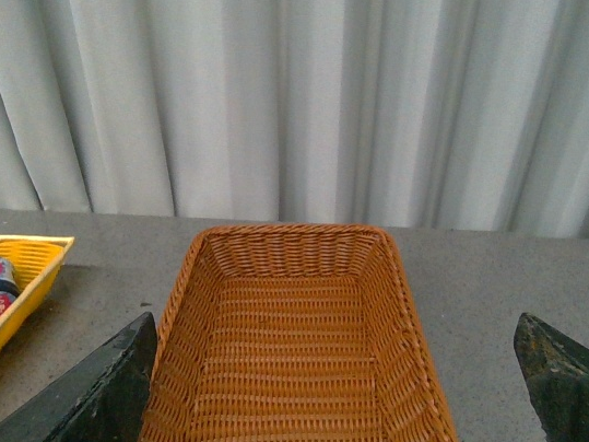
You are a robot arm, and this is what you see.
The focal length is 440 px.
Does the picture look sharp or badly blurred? Fairly sharp
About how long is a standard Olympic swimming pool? A standard Olympic swimming pool is 50 metres long.
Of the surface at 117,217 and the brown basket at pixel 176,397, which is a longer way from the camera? surface at 117,217
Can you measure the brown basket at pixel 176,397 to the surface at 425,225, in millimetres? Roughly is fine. 494
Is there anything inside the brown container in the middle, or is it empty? The brown container in the middle is empty.
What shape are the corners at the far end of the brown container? The corners at its far end are rounded.
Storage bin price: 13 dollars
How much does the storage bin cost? The storage bin costs 13 dollars.
